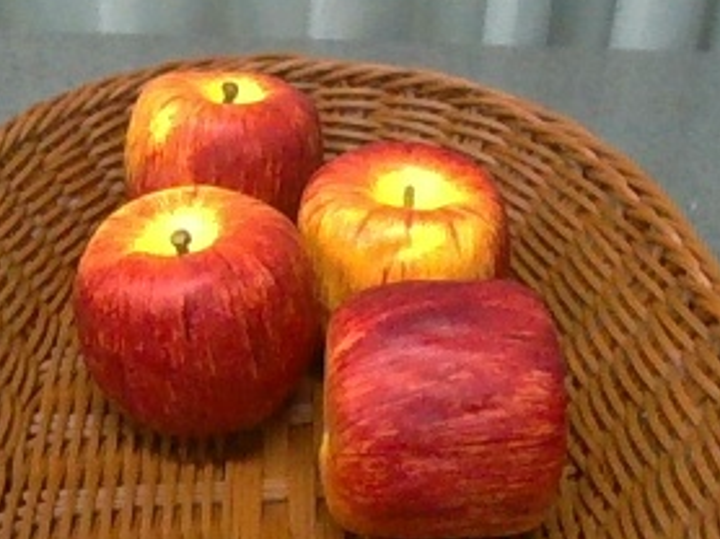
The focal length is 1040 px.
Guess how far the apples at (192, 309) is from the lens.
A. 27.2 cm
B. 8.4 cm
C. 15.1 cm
A
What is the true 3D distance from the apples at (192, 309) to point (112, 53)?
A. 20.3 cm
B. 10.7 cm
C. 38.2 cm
C
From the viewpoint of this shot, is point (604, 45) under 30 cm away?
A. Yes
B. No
B
